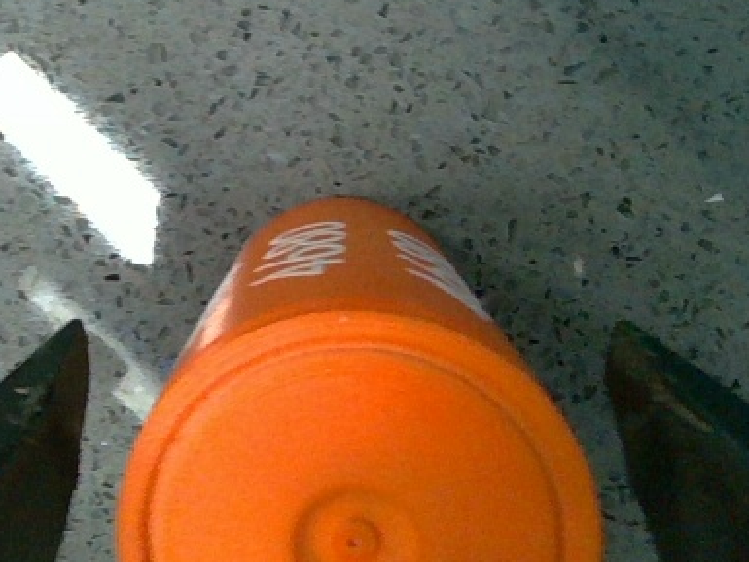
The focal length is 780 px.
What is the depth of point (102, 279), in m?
0.151
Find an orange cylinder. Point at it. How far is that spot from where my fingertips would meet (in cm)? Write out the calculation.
Where the fingertips would meet: pixel (330, 340), depth: about 10.0 cm
Orange cylinder: pixel (356, 469), depth: about 6.9 cm
Forward = object depth - fingertip depth = 6.9 - 10.0 = -3.1 cm
Right of the fingertips: about 0.0 cm
Down from the fingertips: about 0.5 cm
Total distance = sqrt(forward^2 + right^2 + down^2) = sqrt((-3.1)^2 + 0.0^2 + 0.5^2) = 3.1 cm
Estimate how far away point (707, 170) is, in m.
0.140
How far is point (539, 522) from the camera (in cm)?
6.9
